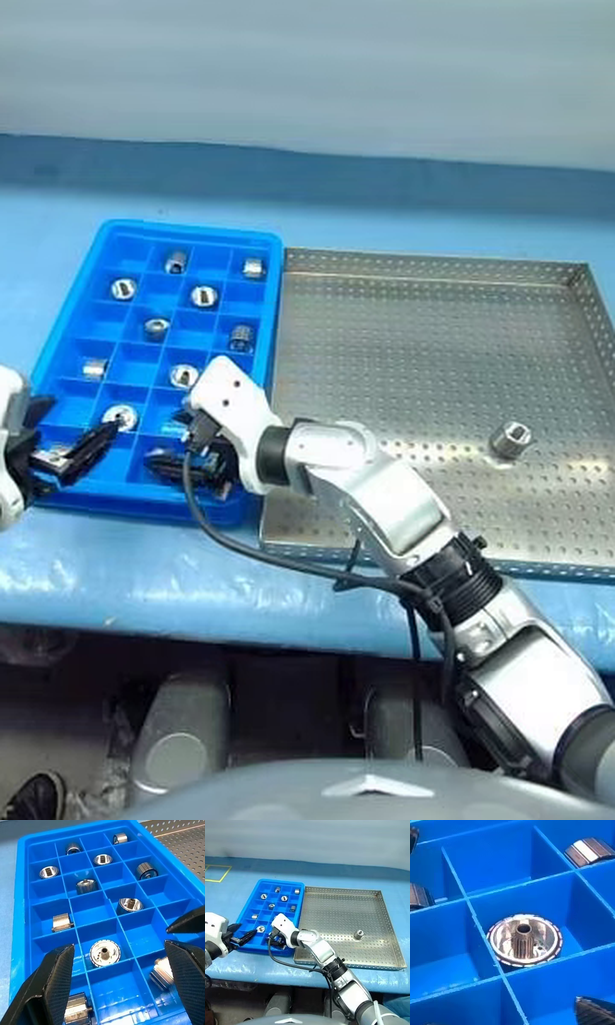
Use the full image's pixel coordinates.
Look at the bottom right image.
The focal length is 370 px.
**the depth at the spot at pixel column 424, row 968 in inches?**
7.4 in

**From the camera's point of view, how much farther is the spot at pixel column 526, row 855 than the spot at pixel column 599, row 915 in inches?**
1.7 in

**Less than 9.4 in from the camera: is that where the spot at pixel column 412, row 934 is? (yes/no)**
yes

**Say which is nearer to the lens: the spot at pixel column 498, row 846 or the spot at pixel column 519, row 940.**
the spot at pixel column 519, row 940

